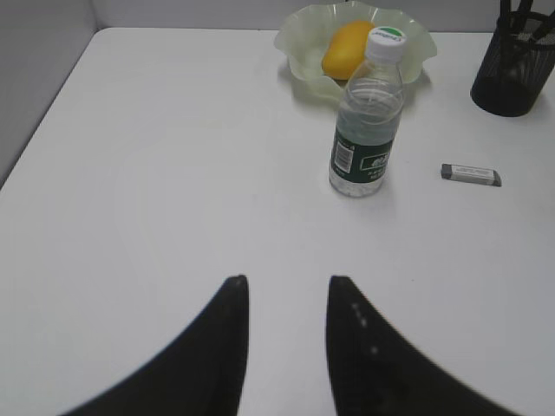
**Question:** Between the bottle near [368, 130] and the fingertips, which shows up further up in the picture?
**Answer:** the bottle near [368, 130]

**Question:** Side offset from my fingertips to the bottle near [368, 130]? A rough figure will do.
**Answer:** right 8 centimeters

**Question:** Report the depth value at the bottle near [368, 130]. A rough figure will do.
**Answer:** about 39 centimeters

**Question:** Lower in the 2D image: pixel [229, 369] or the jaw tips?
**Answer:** pixel [229, 369]

